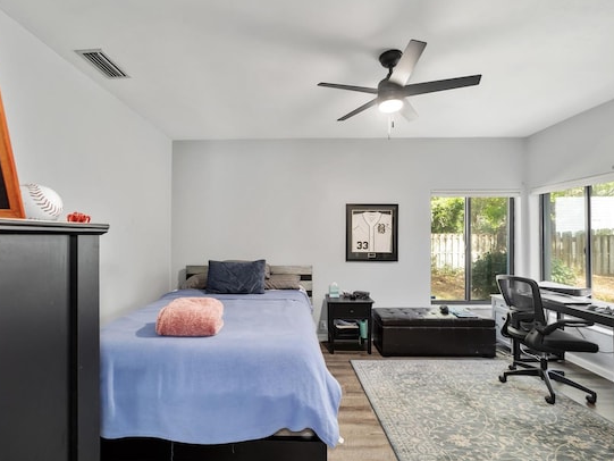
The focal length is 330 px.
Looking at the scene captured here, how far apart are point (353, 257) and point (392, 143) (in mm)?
1562

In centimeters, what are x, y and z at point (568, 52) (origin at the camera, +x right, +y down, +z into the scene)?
(180, -123, 235)

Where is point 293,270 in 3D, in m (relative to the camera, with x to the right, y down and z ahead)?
(-0.18, 0.51, 4.16)

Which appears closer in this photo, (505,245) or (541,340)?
(541,340)

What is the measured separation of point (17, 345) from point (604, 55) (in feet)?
11.7

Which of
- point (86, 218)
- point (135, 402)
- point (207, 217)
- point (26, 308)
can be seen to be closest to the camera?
point (26, 308)

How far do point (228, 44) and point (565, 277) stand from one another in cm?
433

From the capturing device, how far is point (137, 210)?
3305 mm

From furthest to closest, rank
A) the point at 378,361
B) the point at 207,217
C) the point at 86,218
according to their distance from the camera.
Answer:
the point at 207,217 → the point at 378,361 → the point at 86,218

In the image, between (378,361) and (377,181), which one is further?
(377,181)

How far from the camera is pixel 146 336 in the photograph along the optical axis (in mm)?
1890

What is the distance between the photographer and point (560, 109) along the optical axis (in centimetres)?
342

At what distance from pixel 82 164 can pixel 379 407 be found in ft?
9.70

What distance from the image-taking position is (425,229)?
4358mm

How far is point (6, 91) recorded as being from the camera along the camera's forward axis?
1.79m

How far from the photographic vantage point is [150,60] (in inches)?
90.7

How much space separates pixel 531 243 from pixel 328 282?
265cm

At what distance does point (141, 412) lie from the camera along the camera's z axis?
165cm

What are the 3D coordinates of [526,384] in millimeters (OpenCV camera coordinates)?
(1931, 1362, 2986)

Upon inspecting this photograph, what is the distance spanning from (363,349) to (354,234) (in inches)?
55.4

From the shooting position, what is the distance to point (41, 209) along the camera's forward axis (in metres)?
1.14

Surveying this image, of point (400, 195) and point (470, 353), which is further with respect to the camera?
point (400, 195)

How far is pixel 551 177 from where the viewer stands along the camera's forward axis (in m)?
3.97
